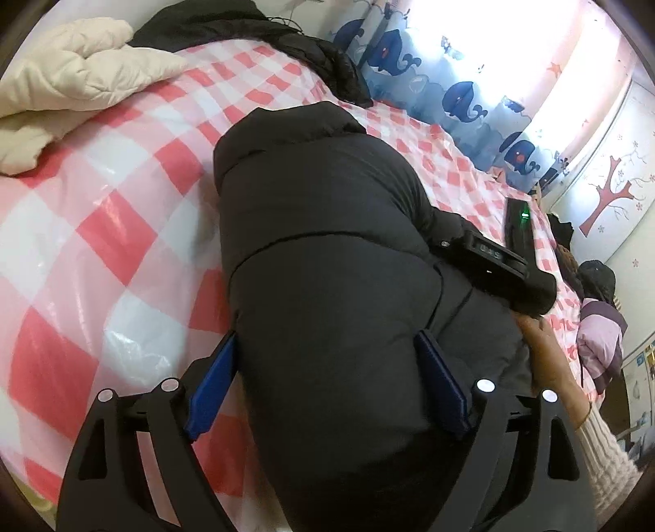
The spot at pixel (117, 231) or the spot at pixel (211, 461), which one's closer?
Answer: the spot at pixel (211, 461)
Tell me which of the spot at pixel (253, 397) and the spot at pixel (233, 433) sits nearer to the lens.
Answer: the spot at pixel (253, 397)
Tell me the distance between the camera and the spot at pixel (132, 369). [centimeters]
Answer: 10.9 cm
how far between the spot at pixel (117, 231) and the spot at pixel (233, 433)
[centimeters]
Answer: 16.1 cm
